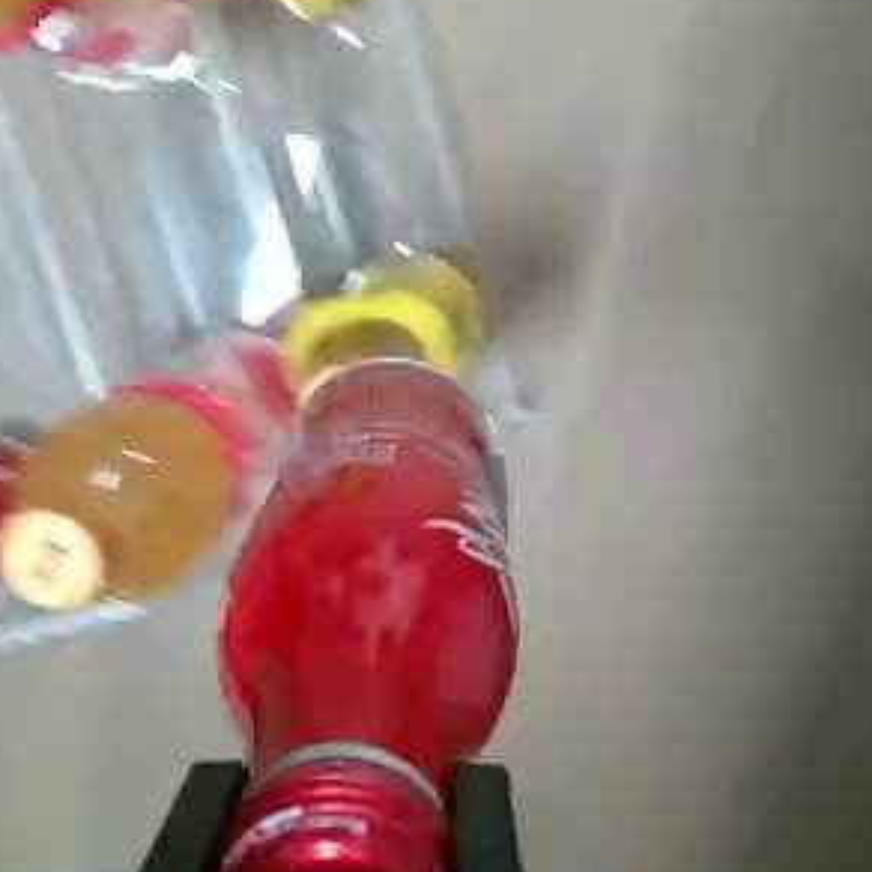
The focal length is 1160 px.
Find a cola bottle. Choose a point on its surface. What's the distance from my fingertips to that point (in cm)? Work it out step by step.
Where the fingertips would meet: pixel (353, 825), depth ≈ 15.6 cm
Cola bottle: pixel (365, 595), depth ≈ 17.4 cm
Forward = object depth - fingertip depth = 17.4 - 15.6 = 1.8 cm
Right of the fingertips ≈ 0.1 cm
Down from the fingertips ≈ -2.9 cm
Straight-line distance = √(forward² + right² + down²) = √(1.8² + 0.1² + (-2.9)²) = 3.4 cm
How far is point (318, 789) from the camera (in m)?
0.13
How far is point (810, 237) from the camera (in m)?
0.56
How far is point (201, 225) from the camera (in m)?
0.59
